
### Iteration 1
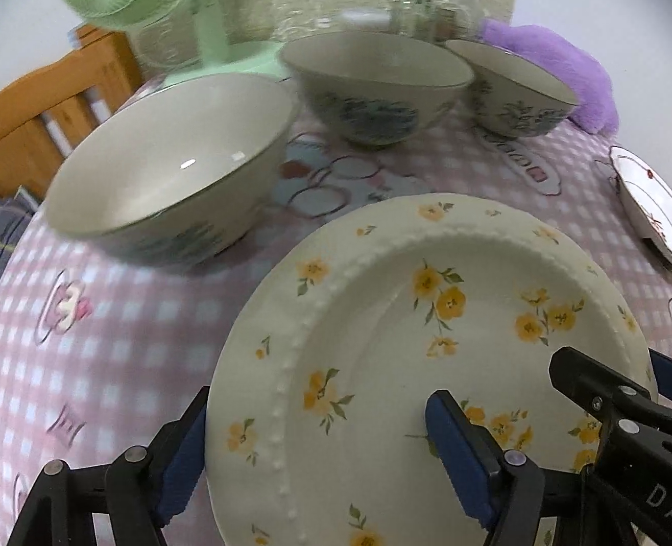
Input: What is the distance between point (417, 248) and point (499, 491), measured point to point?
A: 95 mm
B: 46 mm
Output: A: 95 mm
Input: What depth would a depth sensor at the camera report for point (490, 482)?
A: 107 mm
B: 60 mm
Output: B: 60 mm
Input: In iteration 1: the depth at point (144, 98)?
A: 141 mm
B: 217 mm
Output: A: 141 mm
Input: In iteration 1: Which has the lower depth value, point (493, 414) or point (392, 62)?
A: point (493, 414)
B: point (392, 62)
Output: A: point (493, 414)

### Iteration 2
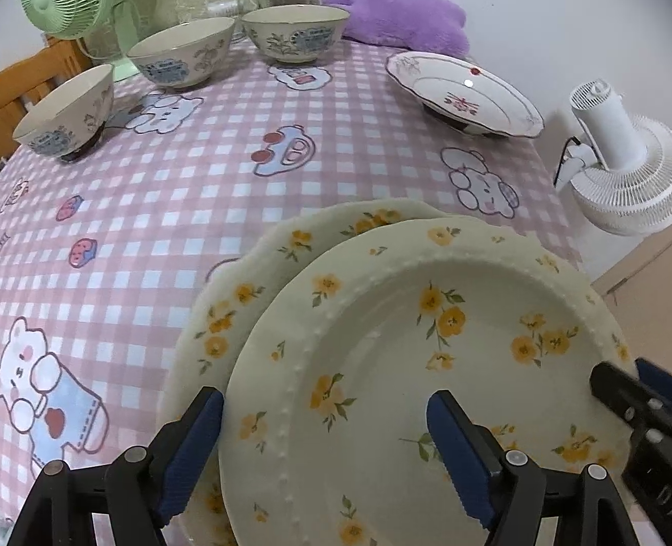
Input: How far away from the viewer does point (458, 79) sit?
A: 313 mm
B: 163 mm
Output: A: 313 mm
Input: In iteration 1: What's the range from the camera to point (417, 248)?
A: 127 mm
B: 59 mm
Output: A: 127 mm
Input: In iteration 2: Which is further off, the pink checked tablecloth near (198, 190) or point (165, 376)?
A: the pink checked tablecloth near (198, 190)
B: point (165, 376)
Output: A: the pink checked tablecloth near (198, 190)

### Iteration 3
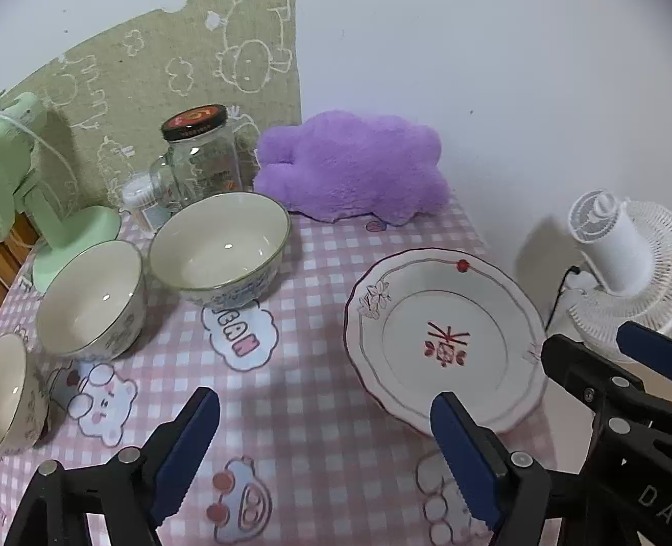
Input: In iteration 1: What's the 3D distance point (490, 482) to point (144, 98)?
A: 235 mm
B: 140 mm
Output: A: 235 mm
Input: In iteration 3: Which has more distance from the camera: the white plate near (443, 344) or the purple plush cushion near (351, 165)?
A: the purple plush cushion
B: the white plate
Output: A: the purple plush cushion

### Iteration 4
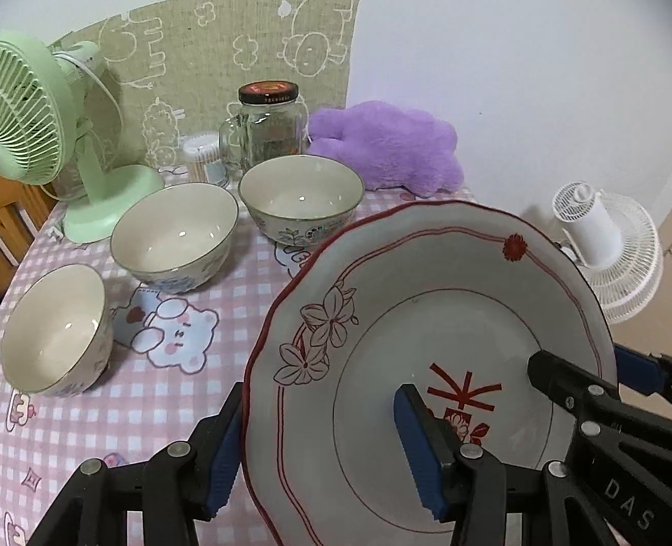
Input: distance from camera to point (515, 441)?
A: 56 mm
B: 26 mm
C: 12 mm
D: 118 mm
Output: D: 118 mm
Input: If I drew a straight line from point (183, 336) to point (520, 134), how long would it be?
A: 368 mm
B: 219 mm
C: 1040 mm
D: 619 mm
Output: D: 619 mm
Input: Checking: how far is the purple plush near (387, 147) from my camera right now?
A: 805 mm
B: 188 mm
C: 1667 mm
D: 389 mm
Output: D: 389 mm

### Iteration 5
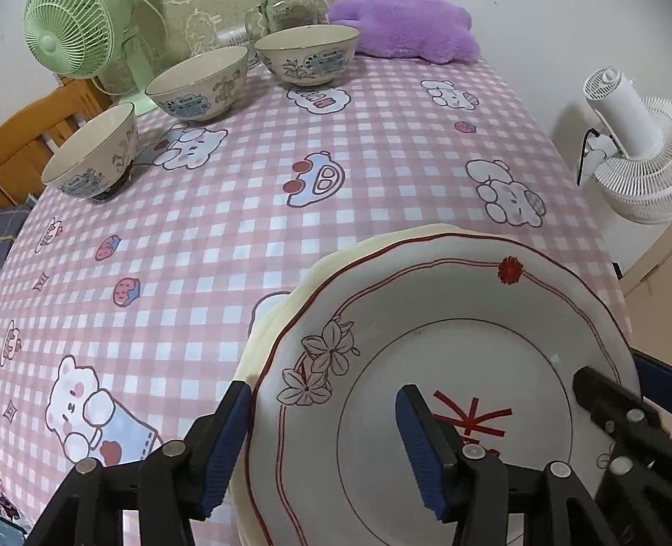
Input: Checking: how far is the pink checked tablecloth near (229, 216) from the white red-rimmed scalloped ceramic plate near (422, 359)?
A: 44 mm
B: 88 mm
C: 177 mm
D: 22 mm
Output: C: 177 mm
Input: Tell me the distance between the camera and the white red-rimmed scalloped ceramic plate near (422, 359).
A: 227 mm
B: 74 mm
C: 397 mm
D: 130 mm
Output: D: 130 mm
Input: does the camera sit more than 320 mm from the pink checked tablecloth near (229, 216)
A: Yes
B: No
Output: B: No

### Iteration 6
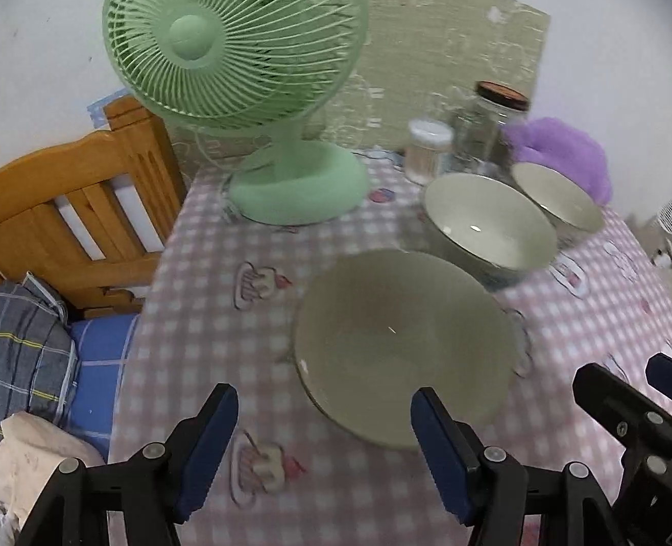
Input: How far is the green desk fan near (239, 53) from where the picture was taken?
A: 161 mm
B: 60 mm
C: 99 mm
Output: A: 161 mm
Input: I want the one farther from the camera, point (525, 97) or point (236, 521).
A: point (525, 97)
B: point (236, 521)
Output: A: point (525, 97)
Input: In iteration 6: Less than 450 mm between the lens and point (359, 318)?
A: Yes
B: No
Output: A: Yes
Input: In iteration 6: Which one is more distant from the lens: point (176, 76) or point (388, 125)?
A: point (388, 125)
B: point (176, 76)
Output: A: point (388, 125)
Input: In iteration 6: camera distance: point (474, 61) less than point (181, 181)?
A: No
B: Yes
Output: B: Yes
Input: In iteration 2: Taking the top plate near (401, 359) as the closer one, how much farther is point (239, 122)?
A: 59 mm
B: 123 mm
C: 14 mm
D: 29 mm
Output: B: 123 mm
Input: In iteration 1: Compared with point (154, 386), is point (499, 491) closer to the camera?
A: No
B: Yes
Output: B: Yes
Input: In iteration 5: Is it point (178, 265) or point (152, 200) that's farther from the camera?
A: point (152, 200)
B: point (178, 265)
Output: A: point (152, 200)
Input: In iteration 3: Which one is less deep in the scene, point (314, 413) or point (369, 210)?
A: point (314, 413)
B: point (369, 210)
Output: A: point (314, 413)
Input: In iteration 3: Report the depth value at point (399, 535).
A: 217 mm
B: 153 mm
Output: B: 153 mm
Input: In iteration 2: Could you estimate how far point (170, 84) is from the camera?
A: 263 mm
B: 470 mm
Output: A: 263 mm
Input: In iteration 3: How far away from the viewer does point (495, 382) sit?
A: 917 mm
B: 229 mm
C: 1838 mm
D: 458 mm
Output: B: 229 mm
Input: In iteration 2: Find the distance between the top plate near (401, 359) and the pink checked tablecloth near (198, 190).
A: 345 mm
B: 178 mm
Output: B: 178 mm
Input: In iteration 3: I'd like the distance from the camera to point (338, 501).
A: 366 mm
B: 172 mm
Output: B: 172 mm
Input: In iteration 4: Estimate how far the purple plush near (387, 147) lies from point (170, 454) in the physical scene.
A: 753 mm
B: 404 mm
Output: B: 404 mm
